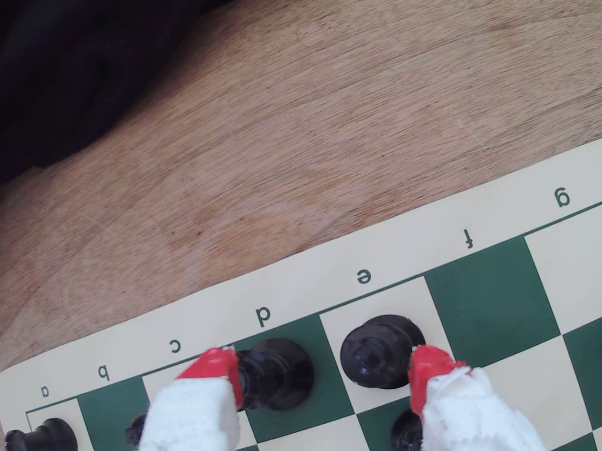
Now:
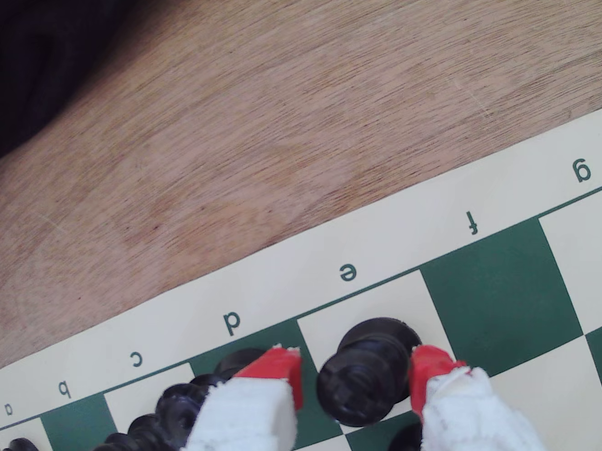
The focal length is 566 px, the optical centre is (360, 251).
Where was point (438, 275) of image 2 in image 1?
[439, 281]
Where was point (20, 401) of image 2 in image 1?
[57, 384]
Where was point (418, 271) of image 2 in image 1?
[422, 277]
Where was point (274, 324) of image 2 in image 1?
[300, 318]
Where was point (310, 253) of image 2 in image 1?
[333, 260]
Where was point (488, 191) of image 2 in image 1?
[482, 213]
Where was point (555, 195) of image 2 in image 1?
[539, 218]
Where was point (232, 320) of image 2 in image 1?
[264, 314]
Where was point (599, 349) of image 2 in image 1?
[574, 347]
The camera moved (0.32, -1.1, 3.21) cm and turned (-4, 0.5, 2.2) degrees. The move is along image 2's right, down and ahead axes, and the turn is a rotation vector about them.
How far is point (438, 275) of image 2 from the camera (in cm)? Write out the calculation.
In image 1: (439, 281)
Lens distortion: small
With the camera's turn undone = (439, 281) rotated by (4, -0.5, -2.2) degrees = (434, 239)
Shift in y = 239 - 275 = -36 px
Pixels from centre = 239 - 251 = -12 px
Depth = (focal length * move down - pixels from centre * move ahead) / shift = (566 * (-1.1) - (-12) * 3.21) / (-36) = (-622.6 - (-38.52)) / (-36) = -584.08 / (-36) = 16.2 cm
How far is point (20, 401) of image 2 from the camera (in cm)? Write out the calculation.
In image 1: (57, 384)
Lens distortion: too large to triangulate
Estimated depth: about 17.4 cm
